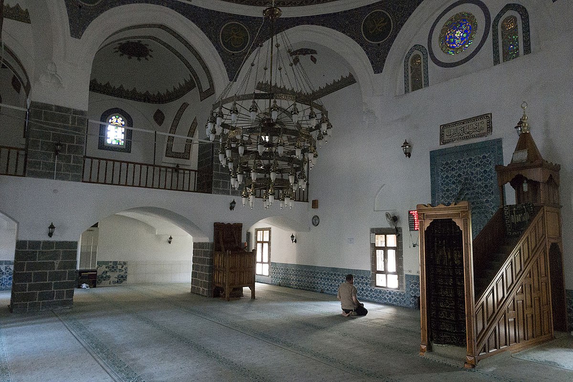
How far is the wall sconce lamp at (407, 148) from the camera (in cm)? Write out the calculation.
Endpoints: (404, 141), (410, 157)
Real span ≈ 32.6 cm
Span in the image = √((410 - 404)² + (157 - 141)²) = 17 px
Focal length ≈ 410 px
Depth = focal length · real span / span in the image = 410 · 32.6 / 17 = 786.2 cm
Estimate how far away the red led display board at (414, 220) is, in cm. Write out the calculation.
Endpoints: (413, 210), (413, 230)
Real span ≈ 38.4 cm
Span in the image = 230 - 210 = 20 px
Depth = focal length · real span / span in the image = 410 · 38.4 / 20 = 787.2 cm
